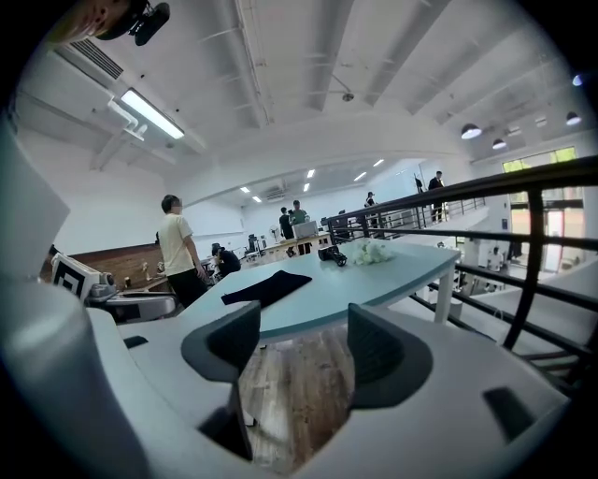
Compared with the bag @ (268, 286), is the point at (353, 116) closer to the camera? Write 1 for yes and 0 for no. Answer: 0
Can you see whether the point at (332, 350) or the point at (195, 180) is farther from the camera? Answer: The point at (195, 180) is further.
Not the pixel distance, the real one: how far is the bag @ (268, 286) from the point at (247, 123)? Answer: Looks like 3.42 meters.
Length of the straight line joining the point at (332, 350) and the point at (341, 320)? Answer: It's about 0.88 meters.
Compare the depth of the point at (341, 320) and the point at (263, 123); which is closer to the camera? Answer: Going with the point at (341, 320).
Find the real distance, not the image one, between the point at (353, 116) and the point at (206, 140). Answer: It's about 3.51 meters.
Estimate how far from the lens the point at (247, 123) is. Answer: Its depth is about 2.46 meters.
